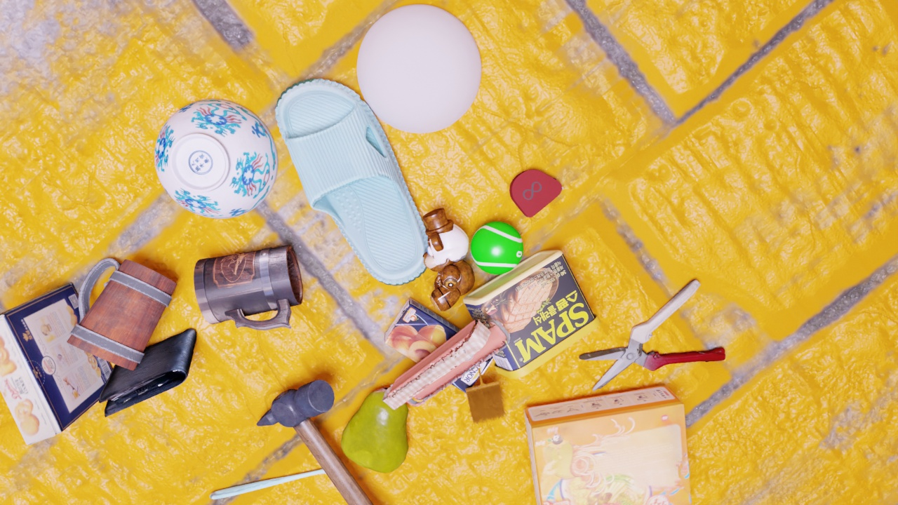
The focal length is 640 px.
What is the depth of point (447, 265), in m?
0.74
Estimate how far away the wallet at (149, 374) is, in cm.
78.6
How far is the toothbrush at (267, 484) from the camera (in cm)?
86.3
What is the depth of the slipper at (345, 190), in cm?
76.7
